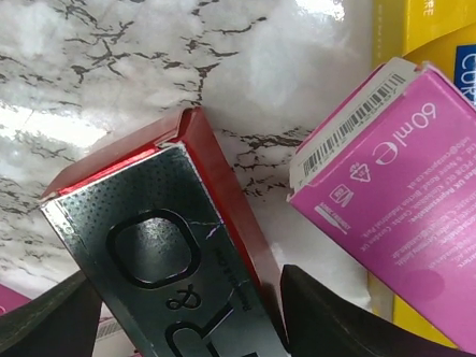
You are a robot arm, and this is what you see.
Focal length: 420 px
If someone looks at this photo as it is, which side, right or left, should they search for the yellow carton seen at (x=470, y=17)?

Right

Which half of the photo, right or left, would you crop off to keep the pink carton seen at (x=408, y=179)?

Left

